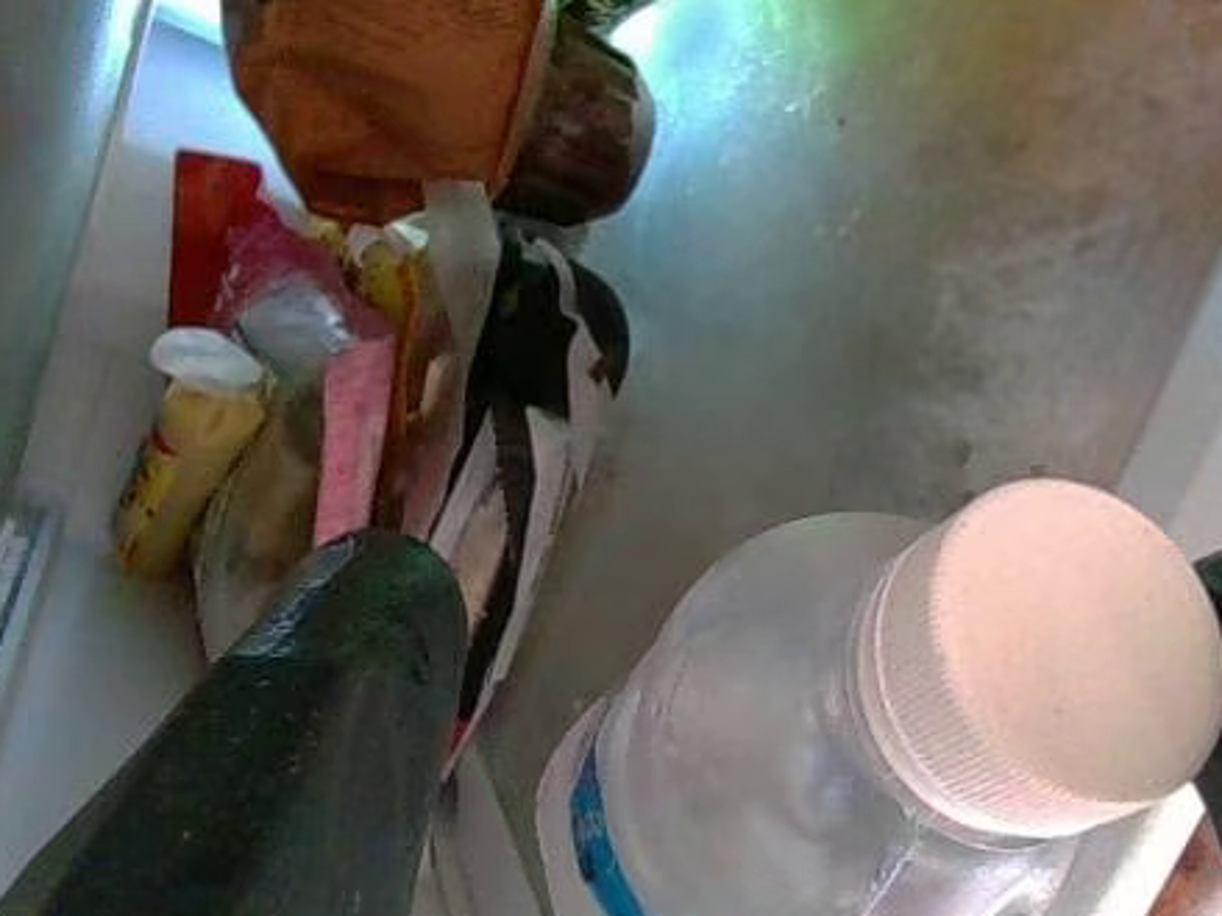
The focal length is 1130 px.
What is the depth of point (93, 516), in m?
0.503
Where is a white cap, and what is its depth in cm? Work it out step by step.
Position in the image: (1039, 641)
Endpoints: (886, 753), (1195, 576)
Span in the image = √((1195 − 886)² + (753 − 576)²) = 356 px
Actual span ≈ 2.9 cm
Distance from the camera = focal length × actual span ÷ span in the image = 1130 × 2.9 ÷ 356 = 9.2 cm
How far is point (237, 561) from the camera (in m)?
0.414
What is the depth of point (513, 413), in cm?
35.3
